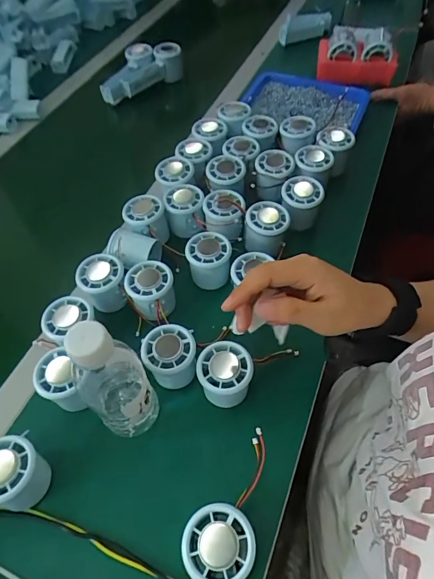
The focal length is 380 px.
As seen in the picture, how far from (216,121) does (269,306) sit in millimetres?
431

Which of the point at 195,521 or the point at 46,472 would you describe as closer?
the point at 195,521

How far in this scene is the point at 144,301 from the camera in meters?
0.449

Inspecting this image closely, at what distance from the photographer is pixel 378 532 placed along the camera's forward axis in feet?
0.925

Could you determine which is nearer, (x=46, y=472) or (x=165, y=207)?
(x=46, y=472)

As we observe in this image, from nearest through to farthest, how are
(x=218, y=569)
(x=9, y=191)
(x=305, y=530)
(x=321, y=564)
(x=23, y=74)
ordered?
(x=218, y=569), (x=321, y=564), (x=305, y=530), (x=23, y=74), (x=9, y=191)

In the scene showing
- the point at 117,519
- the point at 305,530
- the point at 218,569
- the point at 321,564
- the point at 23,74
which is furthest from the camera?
the point at 23,74

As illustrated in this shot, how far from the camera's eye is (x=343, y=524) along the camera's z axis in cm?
41.0

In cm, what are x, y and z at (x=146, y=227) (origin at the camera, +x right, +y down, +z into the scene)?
(-9.5, -8.4, 51.6)

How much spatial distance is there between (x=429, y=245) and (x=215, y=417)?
0.711 metres

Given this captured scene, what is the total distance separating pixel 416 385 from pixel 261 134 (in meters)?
0.448

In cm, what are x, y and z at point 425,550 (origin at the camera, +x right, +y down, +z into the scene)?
(12.2, 15.2, 22.4)

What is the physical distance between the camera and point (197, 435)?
0.405 meters

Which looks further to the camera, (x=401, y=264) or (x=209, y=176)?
(x=401, y=264)

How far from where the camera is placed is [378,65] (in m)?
0.726

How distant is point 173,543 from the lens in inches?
14.10

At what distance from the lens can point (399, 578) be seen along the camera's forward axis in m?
0.235

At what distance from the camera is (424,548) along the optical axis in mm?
225

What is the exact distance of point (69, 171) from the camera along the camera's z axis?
1.118 meters

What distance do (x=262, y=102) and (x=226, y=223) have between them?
0.340 metres

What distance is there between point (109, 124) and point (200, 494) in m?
0.840

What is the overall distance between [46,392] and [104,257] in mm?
173

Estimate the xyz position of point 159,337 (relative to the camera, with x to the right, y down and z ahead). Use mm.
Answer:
(-62, 52, 413)
